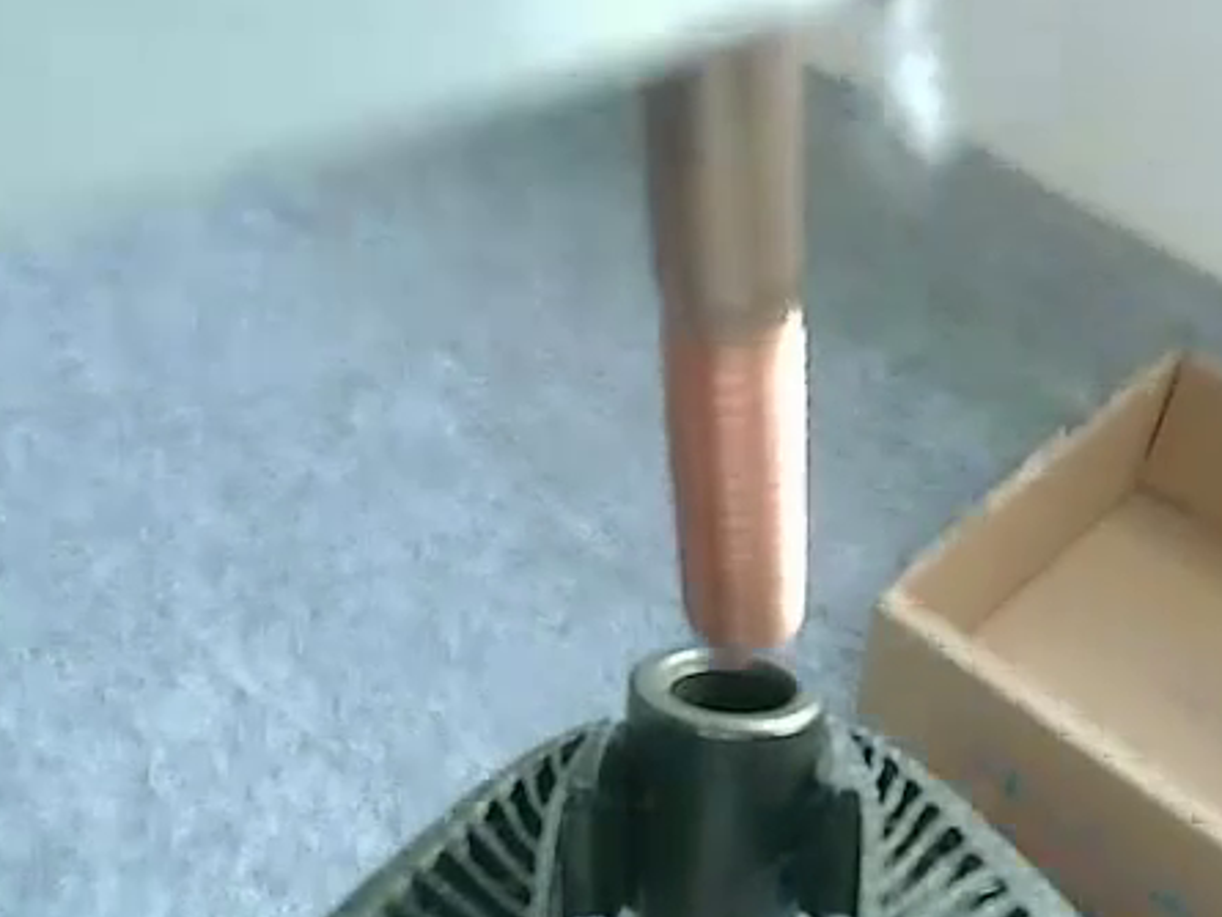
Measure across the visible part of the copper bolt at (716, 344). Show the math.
Actual span ≈ 1.0 cm
Opposite edges: (662, 345), (802, 344)
Apparent span = √((802 − 662)² + (345 − 344)²) = 140 px
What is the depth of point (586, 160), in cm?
55.2
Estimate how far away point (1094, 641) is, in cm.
35.6
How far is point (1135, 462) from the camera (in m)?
0.394
